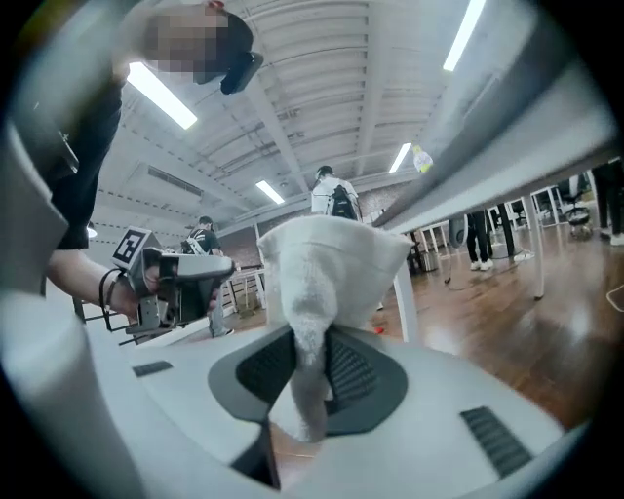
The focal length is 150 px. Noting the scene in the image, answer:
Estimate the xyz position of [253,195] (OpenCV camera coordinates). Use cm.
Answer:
(-183.1, -162.4, 424.6)

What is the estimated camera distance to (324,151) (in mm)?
3153

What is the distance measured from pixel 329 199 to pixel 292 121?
195.0cm

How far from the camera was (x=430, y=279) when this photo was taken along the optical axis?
5.838ft

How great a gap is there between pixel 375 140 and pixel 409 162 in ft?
5.922

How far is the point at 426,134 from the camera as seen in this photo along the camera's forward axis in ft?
8.553

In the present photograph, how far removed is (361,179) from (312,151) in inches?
76.95

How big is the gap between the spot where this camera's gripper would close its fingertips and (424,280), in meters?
2.454

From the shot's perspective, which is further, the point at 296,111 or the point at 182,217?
the point at 182,217

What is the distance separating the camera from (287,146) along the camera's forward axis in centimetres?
230.7

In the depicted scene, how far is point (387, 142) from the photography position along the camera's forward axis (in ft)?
10.331

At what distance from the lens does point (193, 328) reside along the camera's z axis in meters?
1.870

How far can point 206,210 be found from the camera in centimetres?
397.6

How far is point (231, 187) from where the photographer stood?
3.475m

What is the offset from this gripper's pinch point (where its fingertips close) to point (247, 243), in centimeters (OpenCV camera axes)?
(-232.0, -20.7, 483.4)

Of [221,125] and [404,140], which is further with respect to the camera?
[404,140]

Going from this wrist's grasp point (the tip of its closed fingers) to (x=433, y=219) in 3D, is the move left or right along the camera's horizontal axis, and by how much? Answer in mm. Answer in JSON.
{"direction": "right", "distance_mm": 227}

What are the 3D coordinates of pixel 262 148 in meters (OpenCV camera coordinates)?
(-1.007, -1.992, 2.542)

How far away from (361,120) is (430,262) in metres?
2.993

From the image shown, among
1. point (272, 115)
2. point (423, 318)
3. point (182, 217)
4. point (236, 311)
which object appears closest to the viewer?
point (423, 318)

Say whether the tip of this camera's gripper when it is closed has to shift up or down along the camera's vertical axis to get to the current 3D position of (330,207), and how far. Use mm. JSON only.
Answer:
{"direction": "up", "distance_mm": 442}

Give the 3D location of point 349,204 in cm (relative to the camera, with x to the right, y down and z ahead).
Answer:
(34.8, -41.2, 134.0)

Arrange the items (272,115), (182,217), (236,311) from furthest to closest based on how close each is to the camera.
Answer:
1. (182,217)
2. (236,311)
3. (272,115)

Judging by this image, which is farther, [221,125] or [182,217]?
[182,217]

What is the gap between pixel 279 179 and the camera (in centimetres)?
374.1

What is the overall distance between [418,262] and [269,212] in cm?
455.9

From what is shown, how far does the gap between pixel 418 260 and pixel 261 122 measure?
12.719 ft
